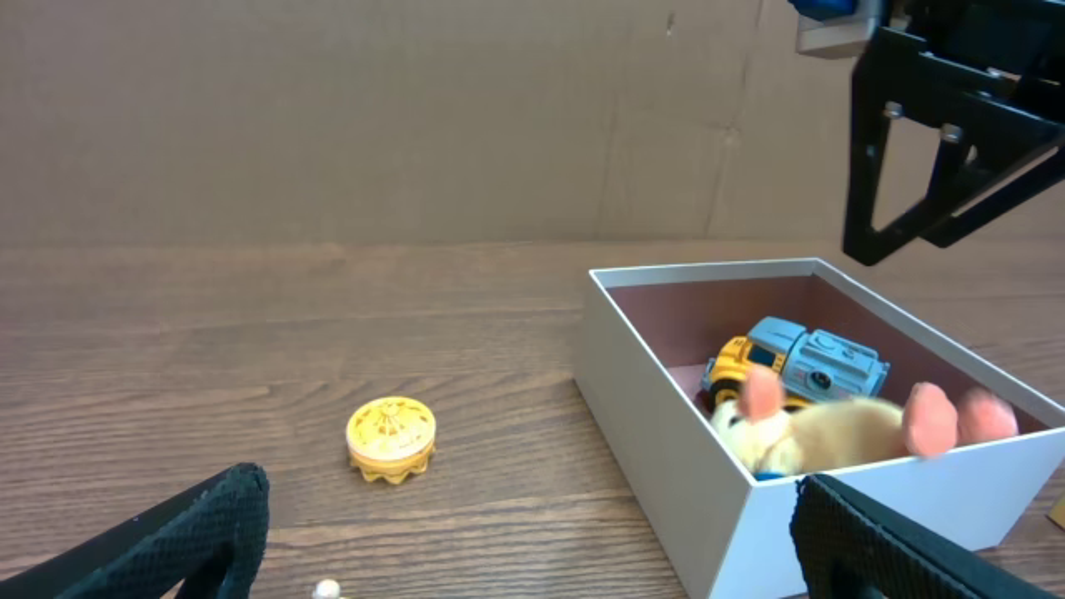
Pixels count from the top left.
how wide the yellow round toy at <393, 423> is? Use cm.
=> 4.9 centimetres
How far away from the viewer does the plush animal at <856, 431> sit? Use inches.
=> 11.2 inches
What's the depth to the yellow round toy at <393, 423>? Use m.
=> 0.318 metres
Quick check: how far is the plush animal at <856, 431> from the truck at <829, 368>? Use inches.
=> 2.2 inches
